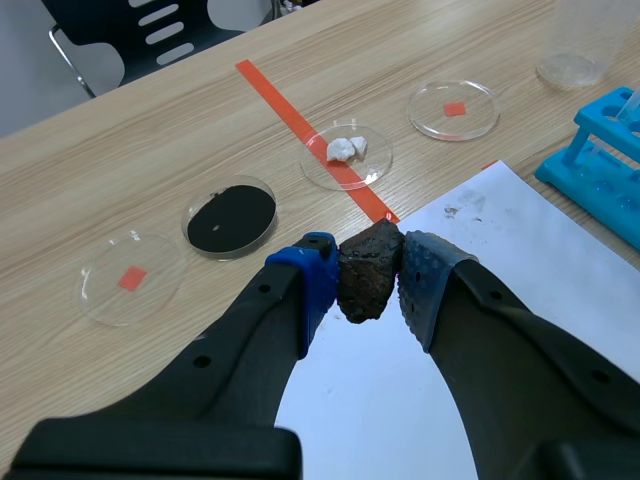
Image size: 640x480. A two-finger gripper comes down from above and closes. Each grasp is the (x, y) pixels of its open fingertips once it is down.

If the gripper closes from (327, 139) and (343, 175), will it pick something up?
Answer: Yes

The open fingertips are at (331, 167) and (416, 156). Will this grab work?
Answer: No

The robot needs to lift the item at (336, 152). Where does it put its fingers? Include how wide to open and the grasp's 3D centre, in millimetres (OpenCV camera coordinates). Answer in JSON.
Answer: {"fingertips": [[307, 161], [388, 146]], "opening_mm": 81, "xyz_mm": [24, -92, 387]}

